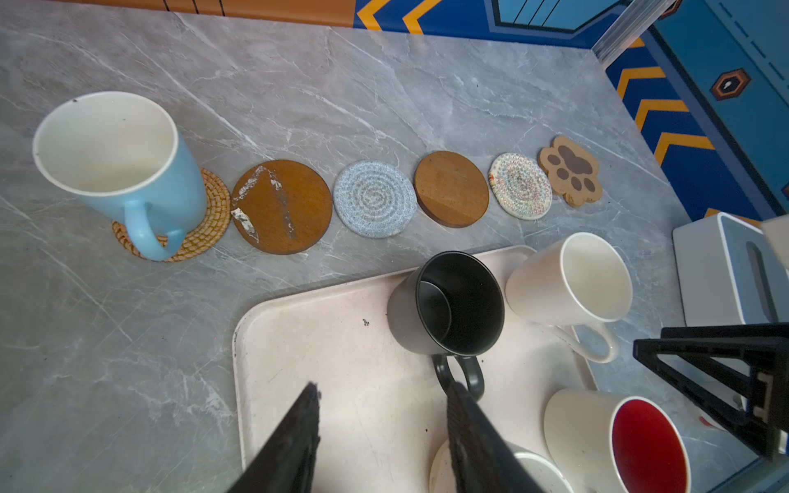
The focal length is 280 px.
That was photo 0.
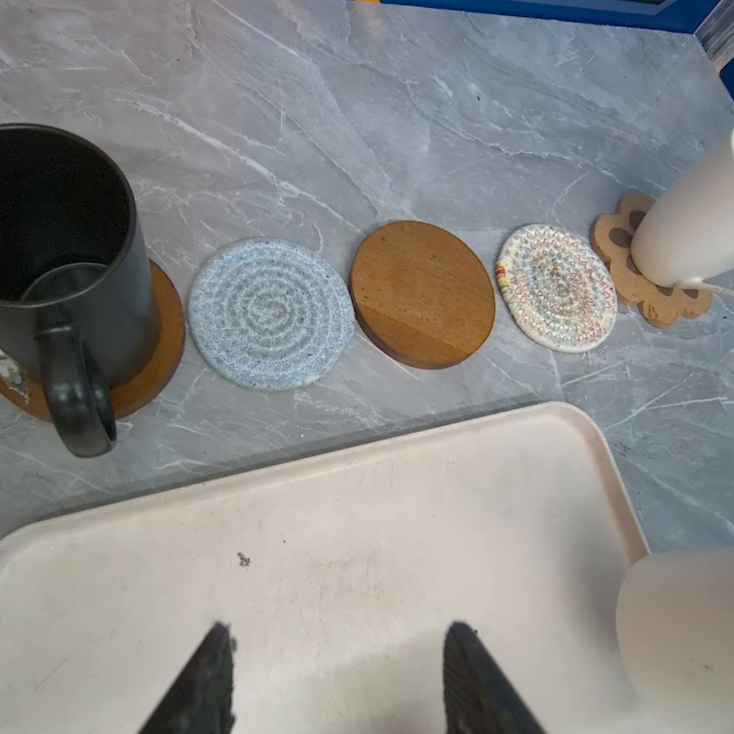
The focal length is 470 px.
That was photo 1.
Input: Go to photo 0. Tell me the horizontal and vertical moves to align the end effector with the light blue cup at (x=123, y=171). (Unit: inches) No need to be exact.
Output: left 9, up 1
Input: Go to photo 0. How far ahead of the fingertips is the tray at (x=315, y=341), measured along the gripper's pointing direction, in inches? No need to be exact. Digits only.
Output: 6
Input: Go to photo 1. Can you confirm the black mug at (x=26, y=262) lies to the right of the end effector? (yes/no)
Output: no
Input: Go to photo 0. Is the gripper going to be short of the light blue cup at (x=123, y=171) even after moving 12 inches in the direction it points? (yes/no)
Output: no
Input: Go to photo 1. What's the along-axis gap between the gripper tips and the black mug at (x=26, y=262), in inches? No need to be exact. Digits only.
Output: 8
